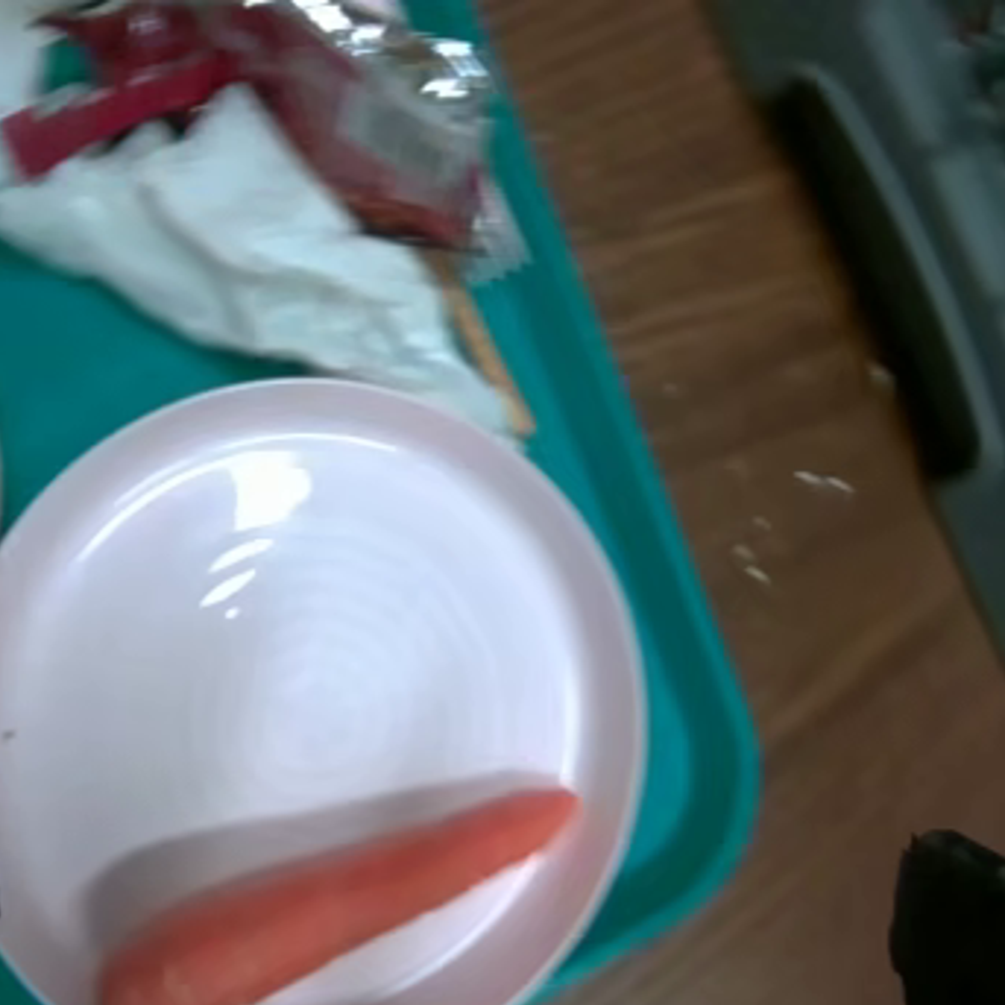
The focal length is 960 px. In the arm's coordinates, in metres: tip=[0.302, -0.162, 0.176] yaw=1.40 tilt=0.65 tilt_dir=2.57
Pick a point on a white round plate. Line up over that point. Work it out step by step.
White round plate: at (297, 646)
Going straight down, the gripper lands at: (259, 732)
Error right in the image ≈ 0.010 m
Error up in the image ≈ 0.025 m
Image right, in the arm's axes = (cos(yaw), sin(yaw)) = (cos(1.40), sin(1.40)) = (0.170, 0.985)
Image up, in the arm's axes = (-sin(yaw), cos(yaw)) = (-0.985, 0.170)
Move = error right * image right + error up * image up = 0.010 * (0.170, 0.985) + 0.025 * (-0.985, 0.170) = (-0.023, 0.014) m
New position = tip + move = (0.302, -0.162) + (-0.023, 0.014) = (0.279, -0.148) m
Length of the move = sqrt((-0.023)^2 + 0.014^2) = 0.027 m
Lined up before the move (within 0.02 m)? 0.027 >= 0.02, so no
